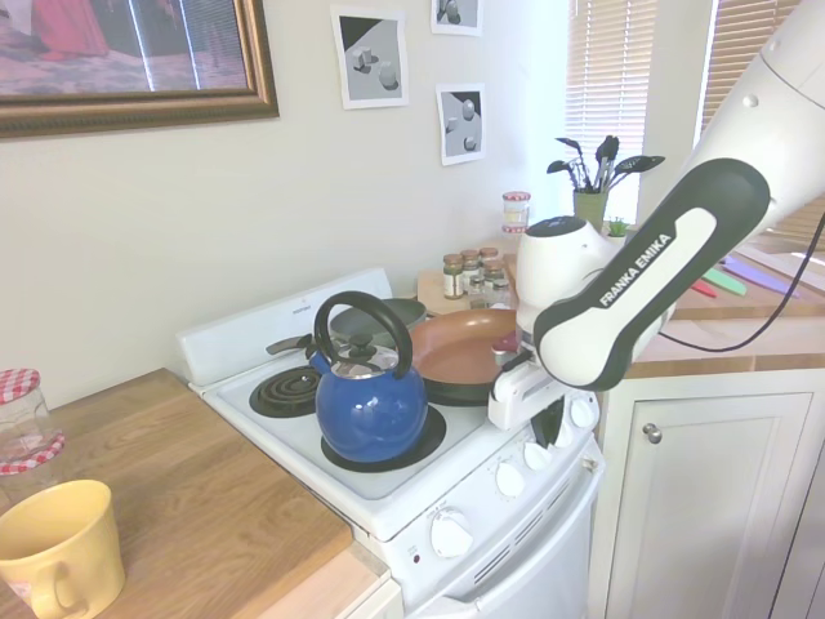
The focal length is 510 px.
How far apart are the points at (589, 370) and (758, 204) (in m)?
0.192
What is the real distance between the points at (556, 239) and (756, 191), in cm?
21.2
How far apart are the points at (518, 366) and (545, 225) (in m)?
0.178
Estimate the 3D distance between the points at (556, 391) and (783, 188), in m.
0.382
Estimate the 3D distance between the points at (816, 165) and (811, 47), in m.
0.077
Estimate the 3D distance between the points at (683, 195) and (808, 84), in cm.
9.6
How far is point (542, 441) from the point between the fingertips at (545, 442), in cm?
1.3
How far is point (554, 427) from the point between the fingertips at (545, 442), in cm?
3.9
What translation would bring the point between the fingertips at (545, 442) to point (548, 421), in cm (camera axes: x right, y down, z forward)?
-0.8, -4.2, -4.3
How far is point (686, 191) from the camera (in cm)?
37.9
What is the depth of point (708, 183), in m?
0.368
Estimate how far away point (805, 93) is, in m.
0.337
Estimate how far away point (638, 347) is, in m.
0.481
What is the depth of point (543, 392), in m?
0.661
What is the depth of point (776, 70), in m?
0.351
